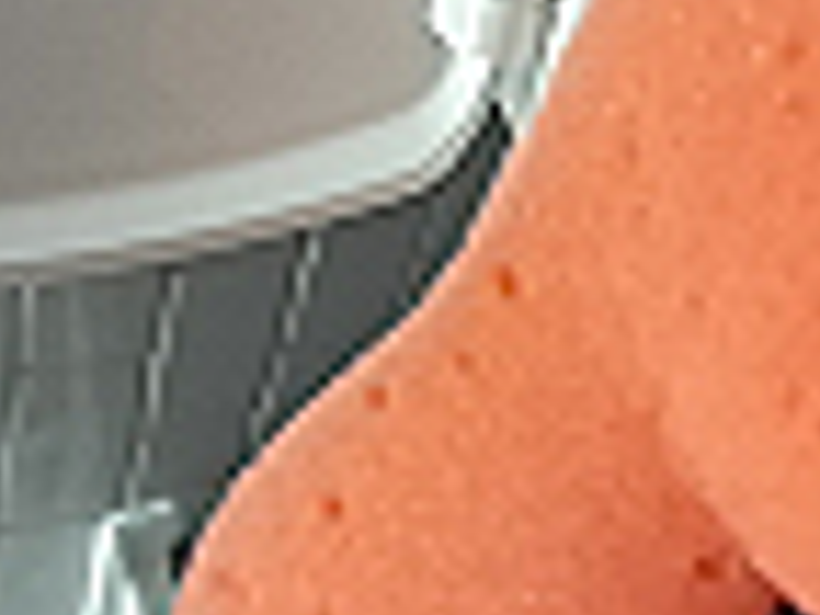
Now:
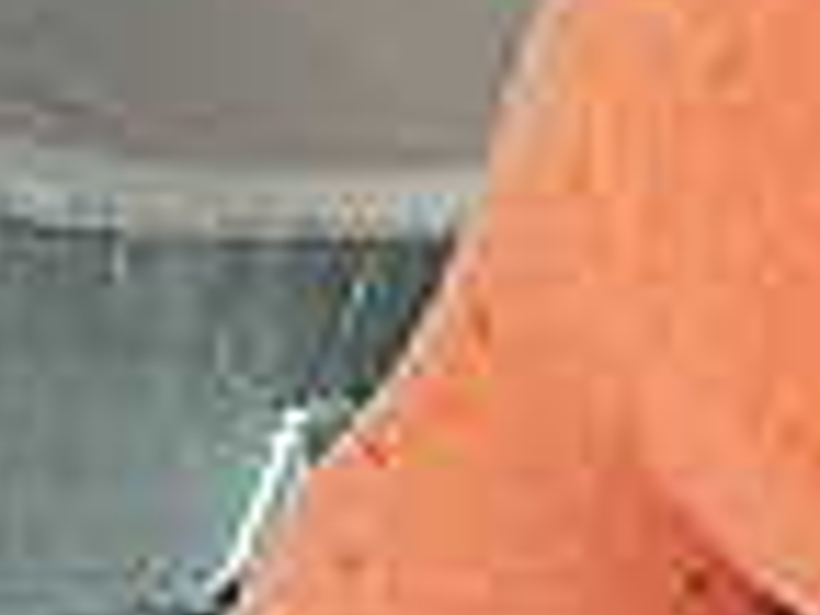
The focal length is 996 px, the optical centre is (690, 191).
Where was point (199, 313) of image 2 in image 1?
out of view
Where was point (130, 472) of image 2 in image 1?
out of view
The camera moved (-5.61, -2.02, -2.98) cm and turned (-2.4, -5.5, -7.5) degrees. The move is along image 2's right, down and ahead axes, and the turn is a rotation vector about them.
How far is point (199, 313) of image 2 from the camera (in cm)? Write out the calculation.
In image 1: out of view, so can't triangulate
Depth: about 67.7 cm
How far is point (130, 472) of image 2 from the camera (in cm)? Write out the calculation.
In image 1: out of view, so can't triangulate
Depth: about 76.5 cm
